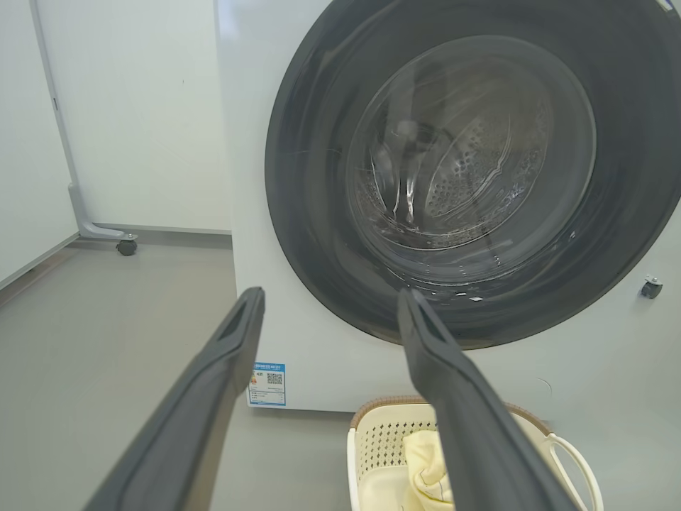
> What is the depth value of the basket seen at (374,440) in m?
0.532 m
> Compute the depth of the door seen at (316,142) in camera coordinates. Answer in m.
0.393 m
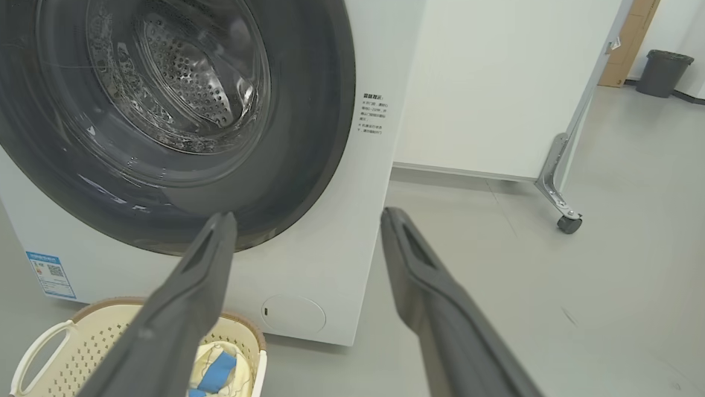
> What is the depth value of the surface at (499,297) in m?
0.869 m
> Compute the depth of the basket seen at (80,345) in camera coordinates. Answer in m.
0.499 m
